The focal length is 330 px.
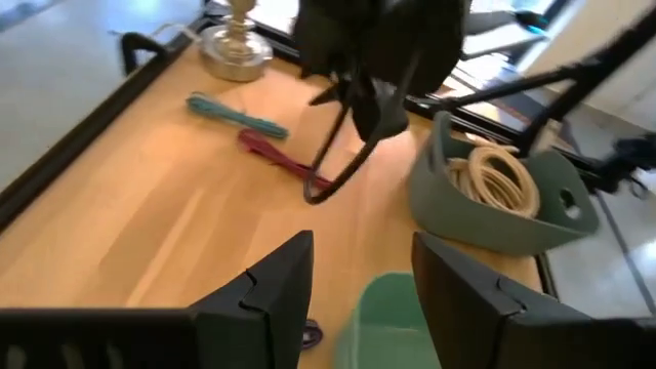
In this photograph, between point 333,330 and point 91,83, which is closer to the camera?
point 333,330

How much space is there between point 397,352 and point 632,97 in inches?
161.46

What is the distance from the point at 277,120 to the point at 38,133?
51.47 inches

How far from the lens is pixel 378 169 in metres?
0.590

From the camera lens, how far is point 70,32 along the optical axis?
5.667 feet

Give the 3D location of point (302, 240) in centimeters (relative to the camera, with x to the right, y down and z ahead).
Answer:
(-0.8, 1.5, 9.6)

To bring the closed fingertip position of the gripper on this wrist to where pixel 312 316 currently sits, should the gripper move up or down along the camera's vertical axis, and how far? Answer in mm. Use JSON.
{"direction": "down", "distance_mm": 135}

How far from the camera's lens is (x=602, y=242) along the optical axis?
2177mm

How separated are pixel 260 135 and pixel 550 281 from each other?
55.0 cm

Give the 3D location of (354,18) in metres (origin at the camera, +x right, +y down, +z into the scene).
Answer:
(0.019, -0.137, 0.268)

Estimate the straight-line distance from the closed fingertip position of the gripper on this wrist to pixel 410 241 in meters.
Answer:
0.426

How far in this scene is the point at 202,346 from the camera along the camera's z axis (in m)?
0.036

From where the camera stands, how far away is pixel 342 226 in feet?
1.614

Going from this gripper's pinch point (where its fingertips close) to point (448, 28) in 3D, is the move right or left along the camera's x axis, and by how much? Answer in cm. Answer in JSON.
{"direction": "right", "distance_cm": 6.4}

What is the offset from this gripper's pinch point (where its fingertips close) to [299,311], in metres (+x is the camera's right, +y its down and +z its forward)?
(-0.018, 0.012, -0.026)

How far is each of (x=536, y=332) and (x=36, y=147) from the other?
1702mm

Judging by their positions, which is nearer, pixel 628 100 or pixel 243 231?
pixel 243 231

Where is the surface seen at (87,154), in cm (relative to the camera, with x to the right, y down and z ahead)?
(-31.6, -4.4, 42.6)

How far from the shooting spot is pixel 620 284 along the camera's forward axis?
1.972 meters

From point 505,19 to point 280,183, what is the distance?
3.509ft

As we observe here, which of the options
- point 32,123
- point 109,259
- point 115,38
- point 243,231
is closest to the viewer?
point 109,259

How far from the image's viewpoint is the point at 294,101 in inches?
24.76

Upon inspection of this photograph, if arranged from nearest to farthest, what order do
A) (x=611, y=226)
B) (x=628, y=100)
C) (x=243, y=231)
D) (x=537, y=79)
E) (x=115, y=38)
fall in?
1. (x=243, y=231)
2. (x=537, y=79)
3. (x=115, y=38)
4. (x=611, y=226)
5. (x=628, y=100)

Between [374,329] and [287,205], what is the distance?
204 mm

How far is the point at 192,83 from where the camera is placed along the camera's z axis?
569mm

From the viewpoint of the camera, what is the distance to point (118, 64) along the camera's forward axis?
170.0cm

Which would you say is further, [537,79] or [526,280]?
[537,79]
